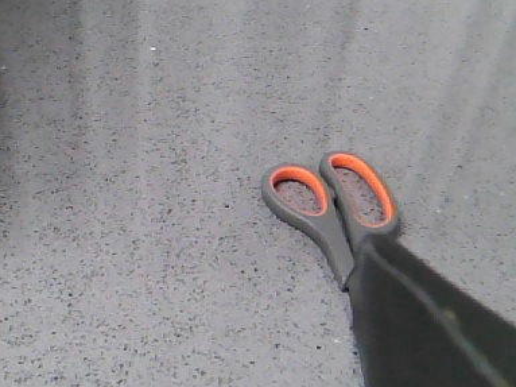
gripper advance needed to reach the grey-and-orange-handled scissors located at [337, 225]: 22.9cm
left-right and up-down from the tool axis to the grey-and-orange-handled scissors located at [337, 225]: right 9.5cm, down 12.6cm
